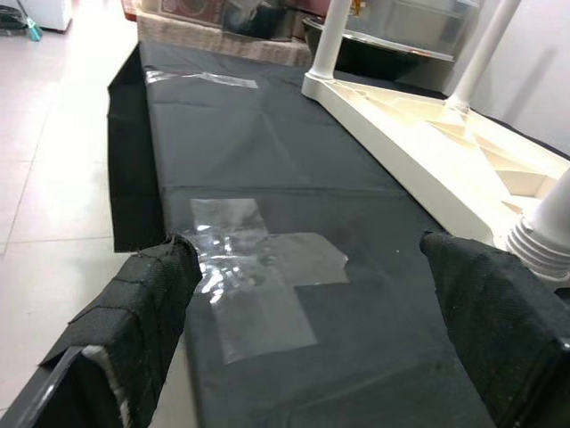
The point at (521, 283) sits 2.8 inches from the camera.
By my estimate, the point at (194, 223) is 10.1 inches from the camera.
A straight line from the point at (395, 303) to the point at (521, 283) would be 7.0 inches long.
The distance from the camera to the point at (395, 303) is 9.5 inches.
The depth at the point at (112, 343) is 2.4 inches.
